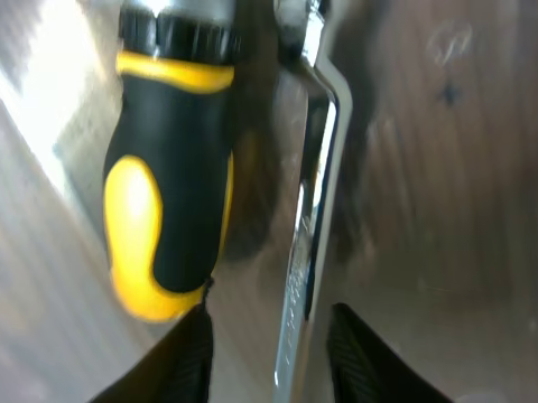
Left or right of the claw is the screwdriver?

left

Give me the depth of the screwdriver. Measure in cm.

7.6

